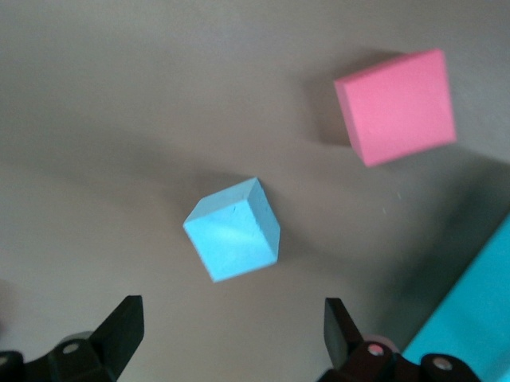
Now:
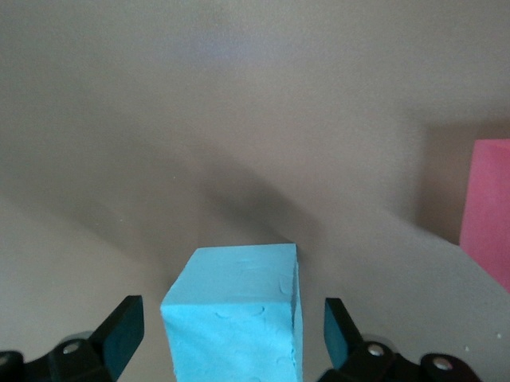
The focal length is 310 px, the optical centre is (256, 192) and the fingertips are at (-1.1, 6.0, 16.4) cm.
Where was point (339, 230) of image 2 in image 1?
[280, 160]
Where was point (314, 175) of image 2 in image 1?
[252, 132]
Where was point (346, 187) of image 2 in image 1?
[273, 133]
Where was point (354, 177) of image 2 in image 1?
[275, 125]
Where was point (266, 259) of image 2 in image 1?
[239, 189]
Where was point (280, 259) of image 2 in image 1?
[246, 186]
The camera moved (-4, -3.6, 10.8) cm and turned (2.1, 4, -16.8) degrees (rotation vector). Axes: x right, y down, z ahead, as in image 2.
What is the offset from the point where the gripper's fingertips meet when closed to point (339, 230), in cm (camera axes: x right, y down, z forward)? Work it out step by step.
In image 1: (280, 160)
Lens distortion: small
Corrected for the turn = (280, 160) rotated by (-2.1, -4, 16.8) degrees = (265, 176)
Shift in x = 265 - 339 = -74 px
Pixels from centre = 265 - 256 = 9 px
Depth = (focal length × move right - pixels from centre × move ahead) / shift = (310 × (-4) - 9 × 10.8) / (-74) = (-1240 - 97.2) / (-74) = -1337.2 / (-74) = 18.1 cm
Right of the camera = (x - centre x) × depth / focal length = (339 - 256) × 18.1 / 310 = 4.8 cm
Down from the camera = (y - centre y) × depth / focal length = (230 - 192) × 18.1 / 310 = 2.2 cm
Offset = (right, down, depth) - fingertips = (4.8, 2.2, 18.1) - (-1.1, 6.0, 16.4) = (5.9, -3.8, 1.7) cm
Between the fingers? no
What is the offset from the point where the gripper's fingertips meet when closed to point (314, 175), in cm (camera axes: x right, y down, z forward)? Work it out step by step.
In image 1: (252, 132)
Lens distortion: small
Corrected for the turn = (252, 132) rotated by (-2.1, -4, 16.8) degrees = (247, 142)
Shift in x = 247 - 314 = -67 px
Pixels from centre = 247 - 256 = -9 px
Depth = (focal length × move right - pixels from centre × move ahead) / shift = (310 × (-4) - (-9) × 10.8) / (-67) = (-1240 - (-97.2)) / (-67) = -1142.8 / (-67) = 17.1 cm
Right of the camera = (x - centre x) × depth / focal length = (314 - 256) × 17.1 / 310 = 3.2 cm
Down from the camera = (y - centre y) × depth / focal length = (175 - 192) × 17.1 / 310 = -0.9 cm
Offset = (right, down, depth) - fingertips = (3.2, -0.9, 17.1) - (-1.1, 6.0, 16.4) = (4.3, -6.9, 0.7) cm
Between the fingers? no
